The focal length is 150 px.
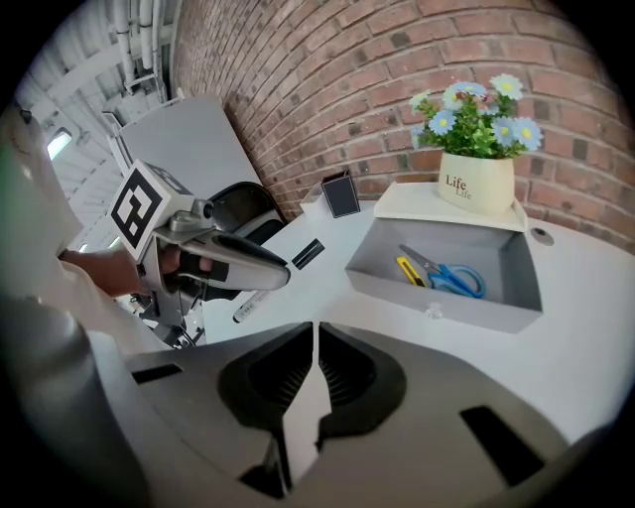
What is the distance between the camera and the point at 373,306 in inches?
8.06

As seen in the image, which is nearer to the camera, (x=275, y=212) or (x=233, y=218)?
(x=233, y=218)

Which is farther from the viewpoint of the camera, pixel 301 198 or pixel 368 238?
pixel 301 198

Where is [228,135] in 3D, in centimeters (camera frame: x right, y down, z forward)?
(-45.3, -58.2, 56.6)

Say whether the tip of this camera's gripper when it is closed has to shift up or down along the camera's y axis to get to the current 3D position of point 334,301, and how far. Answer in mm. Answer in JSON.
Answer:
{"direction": "down", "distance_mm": 28}

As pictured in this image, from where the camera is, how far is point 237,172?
0.65 metres

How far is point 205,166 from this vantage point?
1.769ft

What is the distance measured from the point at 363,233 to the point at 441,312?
244 mm

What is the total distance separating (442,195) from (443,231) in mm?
63

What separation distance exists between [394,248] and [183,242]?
298 millimetres

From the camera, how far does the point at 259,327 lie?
24.8 centimetres

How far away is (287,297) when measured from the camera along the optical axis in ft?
0.94

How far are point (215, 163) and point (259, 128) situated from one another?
0.27 meters

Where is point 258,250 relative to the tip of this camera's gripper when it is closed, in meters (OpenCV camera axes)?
(-0.067, -0.055, 0.068)

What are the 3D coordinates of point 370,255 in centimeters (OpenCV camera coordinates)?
(8.3, 0.6, 23.7)

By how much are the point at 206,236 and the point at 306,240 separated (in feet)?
1.01

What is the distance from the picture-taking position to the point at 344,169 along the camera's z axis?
0.47m

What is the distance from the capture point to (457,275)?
168 millimetres

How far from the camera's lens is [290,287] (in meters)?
0.30

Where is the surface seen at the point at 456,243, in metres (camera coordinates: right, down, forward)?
(0.232, -0.014, 0.200)

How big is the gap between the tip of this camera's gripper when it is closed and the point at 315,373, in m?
0.12

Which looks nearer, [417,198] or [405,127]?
[417,198]

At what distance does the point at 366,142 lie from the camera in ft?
1.18

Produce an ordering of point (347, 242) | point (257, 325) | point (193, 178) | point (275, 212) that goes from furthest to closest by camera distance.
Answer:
point (275, 212) → point (193, 178) → point (347, 242) → point (257, 325)

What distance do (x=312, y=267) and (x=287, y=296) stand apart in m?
0.08

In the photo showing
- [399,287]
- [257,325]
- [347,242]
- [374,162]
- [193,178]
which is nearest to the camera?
[399,287]

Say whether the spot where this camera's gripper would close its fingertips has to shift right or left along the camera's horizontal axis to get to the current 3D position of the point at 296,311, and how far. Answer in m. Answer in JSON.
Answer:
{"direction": "left", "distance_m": 0.034}
